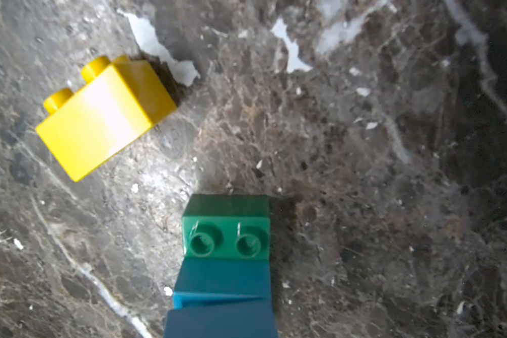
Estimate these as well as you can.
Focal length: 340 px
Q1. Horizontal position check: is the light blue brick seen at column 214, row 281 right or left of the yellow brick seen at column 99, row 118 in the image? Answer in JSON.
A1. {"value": "right"}

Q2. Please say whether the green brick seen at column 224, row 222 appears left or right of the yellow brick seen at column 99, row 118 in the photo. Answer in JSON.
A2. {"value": "right"}

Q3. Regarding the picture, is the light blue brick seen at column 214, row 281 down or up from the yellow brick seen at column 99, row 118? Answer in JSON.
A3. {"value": "down"}

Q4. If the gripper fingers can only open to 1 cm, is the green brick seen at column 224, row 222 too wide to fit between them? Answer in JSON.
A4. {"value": true}

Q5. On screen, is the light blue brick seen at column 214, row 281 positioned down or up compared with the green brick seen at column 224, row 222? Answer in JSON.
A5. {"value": "down"}

